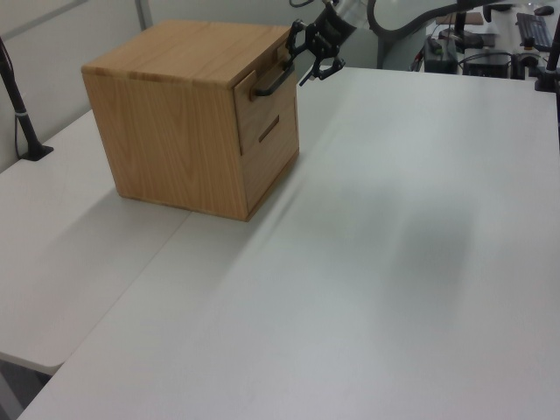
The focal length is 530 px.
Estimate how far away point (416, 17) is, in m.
0.890
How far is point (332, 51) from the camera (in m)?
1.103
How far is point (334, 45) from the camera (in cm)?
107.8
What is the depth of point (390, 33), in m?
0.917
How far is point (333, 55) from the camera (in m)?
1.108
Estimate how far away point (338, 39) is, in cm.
106.9
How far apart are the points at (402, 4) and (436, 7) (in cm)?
5.5
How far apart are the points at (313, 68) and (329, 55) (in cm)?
4.6
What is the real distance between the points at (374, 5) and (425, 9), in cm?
8.7
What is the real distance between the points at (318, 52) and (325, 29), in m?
0.064
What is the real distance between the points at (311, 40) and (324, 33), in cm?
4.3
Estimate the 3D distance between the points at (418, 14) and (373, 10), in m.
0.077
